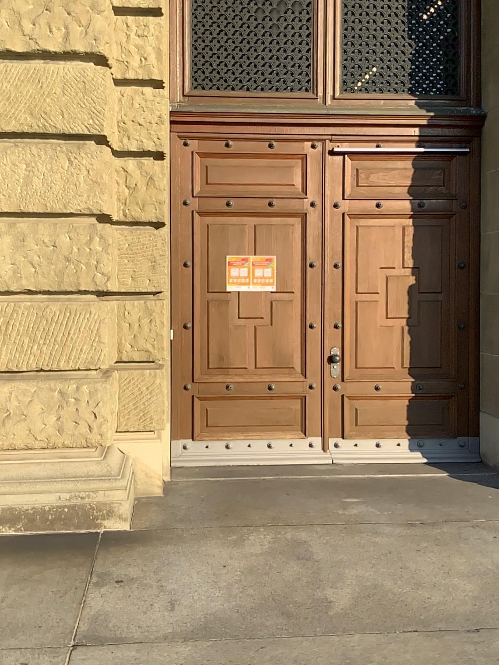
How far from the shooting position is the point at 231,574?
3.70 metres

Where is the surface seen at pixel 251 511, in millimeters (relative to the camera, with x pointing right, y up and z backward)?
(9, -1205, -4762)

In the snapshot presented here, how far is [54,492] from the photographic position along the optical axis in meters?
4.20

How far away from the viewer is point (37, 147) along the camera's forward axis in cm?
435

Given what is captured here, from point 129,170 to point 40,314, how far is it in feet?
4.00

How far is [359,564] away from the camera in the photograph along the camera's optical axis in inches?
152

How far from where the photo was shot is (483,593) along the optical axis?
356 centimetres

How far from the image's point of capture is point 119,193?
4707 mm

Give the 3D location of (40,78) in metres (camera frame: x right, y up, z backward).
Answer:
(-1.33, 1.62, -4.33)

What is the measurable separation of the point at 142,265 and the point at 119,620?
2.42m

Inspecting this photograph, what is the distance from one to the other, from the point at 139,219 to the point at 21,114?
105cm

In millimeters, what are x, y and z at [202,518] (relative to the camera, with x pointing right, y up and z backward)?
(-313, -1211, -4609)

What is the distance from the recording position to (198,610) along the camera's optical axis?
3.29 meters

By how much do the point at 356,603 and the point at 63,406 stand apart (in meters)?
2.19

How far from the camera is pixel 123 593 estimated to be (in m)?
3.46

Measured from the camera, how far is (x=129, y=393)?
188 inches
